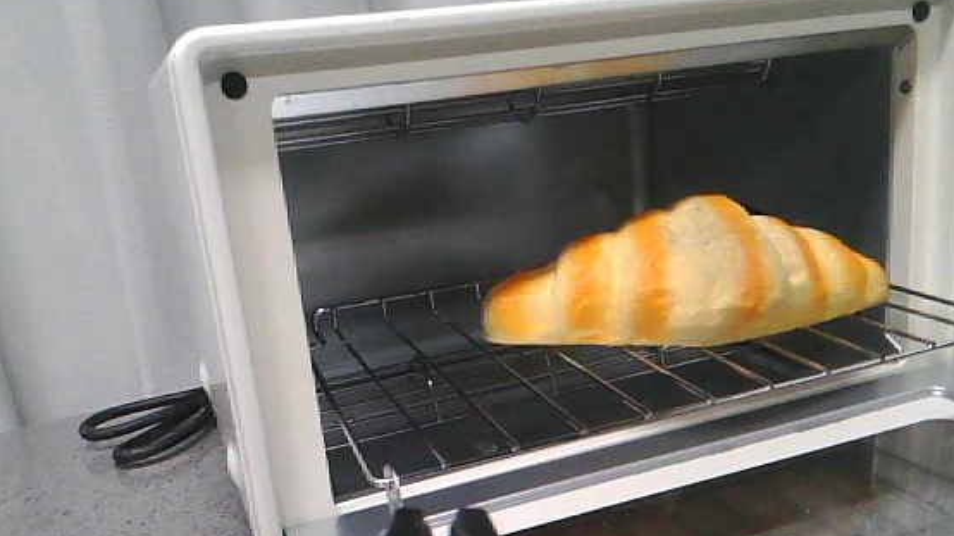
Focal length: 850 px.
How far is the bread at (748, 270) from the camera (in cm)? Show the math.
Physical span ≈ 13.9 cm
Edge pixels: (524, 270), (882, 270)
Span in the image = 882 − 524 = 358 px
Distance from the camera = focal length × physical span ÷ span in the image = 850 × 13.9 ÷ 358 = 33.0 cm
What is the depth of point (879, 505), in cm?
33.3
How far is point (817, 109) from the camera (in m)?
0.403
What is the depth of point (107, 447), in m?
0.505
